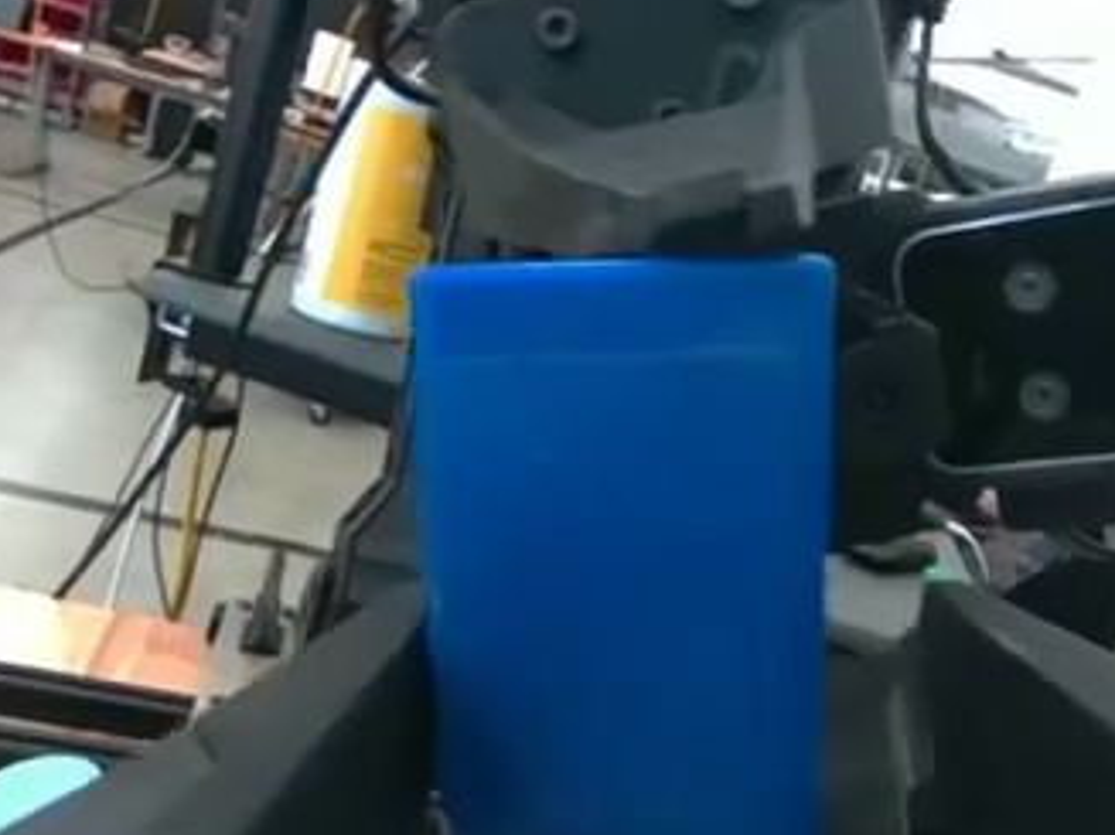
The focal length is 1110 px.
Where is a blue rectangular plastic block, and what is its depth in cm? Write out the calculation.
Position in the image: (622, 376)
Endpoints: (431, 599), (823, 599)
Size in the image = 823 - 431 = 392 px
Actual size ≈ 3.4 cm
Depth = focal length * actual size / size in the image = 1110 * 3.4 / 392 = 9.6 cm
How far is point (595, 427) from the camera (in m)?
0.095
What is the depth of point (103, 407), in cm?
303.2
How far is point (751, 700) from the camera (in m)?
0.098
